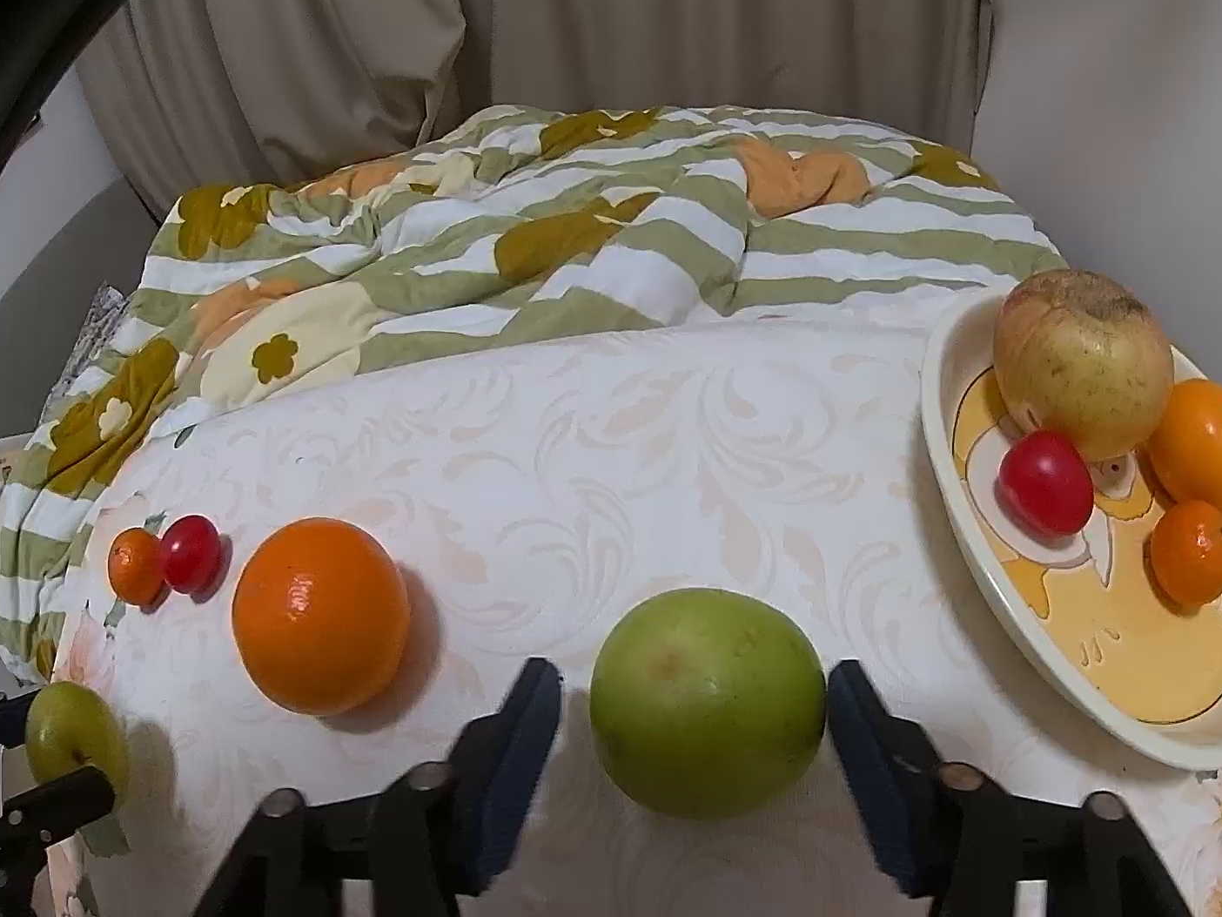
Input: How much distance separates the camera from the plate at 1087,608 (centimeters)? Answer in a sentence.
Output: Measured from the camera, the plate at 1087,608 is 13.8 centimeters away.
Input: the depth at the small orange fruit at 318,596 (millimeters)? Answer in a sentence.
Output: The depth of the small orange fruit at 318,596 is 110 millimeters.
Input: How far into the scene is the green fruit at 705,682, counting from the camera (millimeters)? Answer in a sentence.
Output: The green fruit at 705,682 is at a depth of 95 millimeters.
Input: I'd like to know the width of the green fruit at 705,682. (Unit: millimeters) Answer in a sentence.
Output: The true width of the green fruit at 705,682 is 47 millimeters.
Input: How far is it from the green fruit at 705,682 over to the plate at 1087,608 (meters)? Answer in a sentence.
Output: A straight line from the green fruit at 705,682 to the plate at 1087,608 would be 0.134 meters long.
